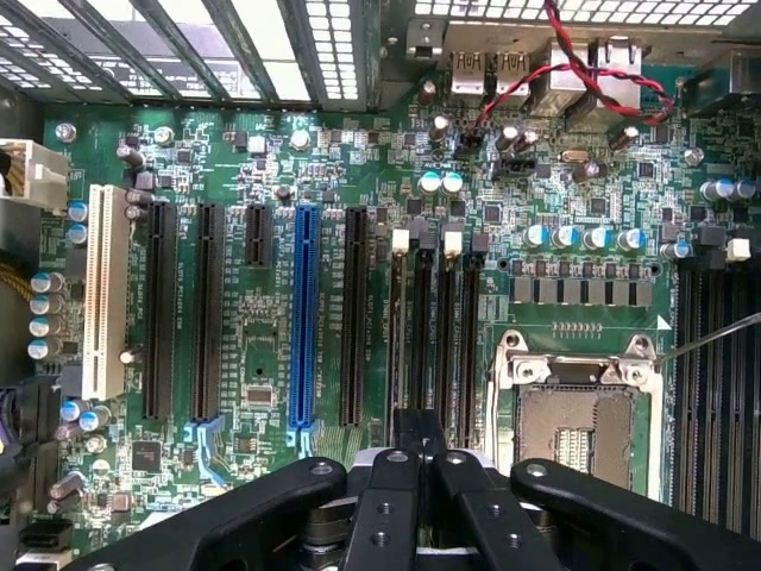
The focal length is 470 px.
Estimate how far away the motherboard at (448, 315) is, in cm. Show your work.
Real size ≈ 26.7 cm
Edge pixels: (46, 331), (677, 306)
Apparent size = √((677 − 46)² + (331 − 306)²) = 631 px
Depth = focal length × real size ÷ apparent size = 470 × 26.7 ÷ 631 = 19.9 cm
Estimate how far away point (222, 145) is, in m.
0.20
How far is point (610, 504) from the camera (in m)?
0.09
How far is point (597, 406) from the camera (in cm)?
19.9
